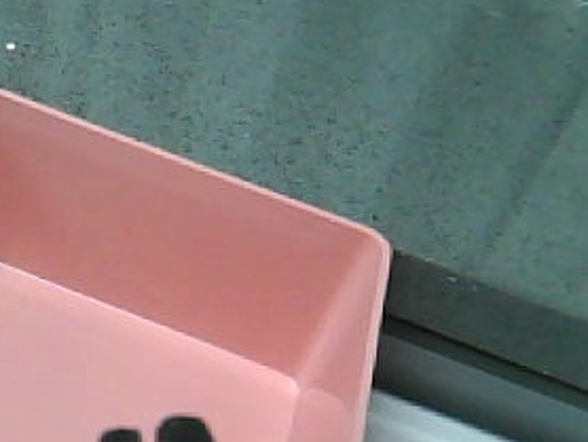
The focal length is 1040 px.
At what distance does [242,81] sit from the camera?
0.599 meters

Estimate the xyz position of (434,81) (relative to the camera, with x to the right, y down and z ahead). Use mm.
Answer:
(88, -89, 682)

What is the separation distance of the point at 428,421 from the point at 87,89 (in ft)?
0.830

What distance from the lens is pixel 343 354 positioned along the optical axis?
1.590 feet

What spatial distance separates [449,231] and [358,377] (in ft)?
0.434

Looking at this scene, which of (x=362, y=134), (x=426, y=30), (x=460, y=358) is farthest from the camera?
(x=426, y=30)

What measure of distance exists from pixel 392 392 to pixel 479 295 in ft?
0.286

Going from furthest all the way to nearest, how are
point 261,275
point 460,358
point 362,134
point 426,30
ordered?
point 426,30
point 362,134
point 460,358
point 261,275

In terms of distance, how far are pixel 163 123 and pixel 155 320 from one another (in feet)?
0.342

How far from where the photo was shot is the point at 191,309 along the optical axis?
54.0cm

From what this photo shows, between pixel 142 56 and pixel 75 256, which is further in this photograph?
pixel 142 56

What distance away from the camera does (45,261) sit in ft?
1.764

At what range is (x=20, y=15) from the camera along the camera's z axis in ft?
1.883

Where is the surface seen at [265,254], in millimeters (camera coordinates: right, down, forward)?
(-14, 17, 515)

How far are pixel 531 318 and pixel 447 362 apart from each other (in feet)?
0.185

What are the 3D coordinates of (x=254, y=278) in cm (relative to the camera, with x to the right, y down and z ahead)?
(-2.0, 2.9, 52.4)

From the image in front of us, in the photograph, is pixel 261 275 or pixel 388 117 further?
pixel 388 117

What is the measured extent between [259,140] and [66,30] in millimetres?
129

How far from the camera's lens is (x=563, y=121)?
0.698m

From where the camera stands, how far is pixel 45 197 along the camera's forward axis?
51.6 cm

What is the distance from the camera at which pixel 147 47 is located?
0.592 metres

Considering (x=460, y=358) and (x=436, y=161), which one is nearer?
(x=460, y=358)

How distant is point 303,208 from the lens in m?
0.501
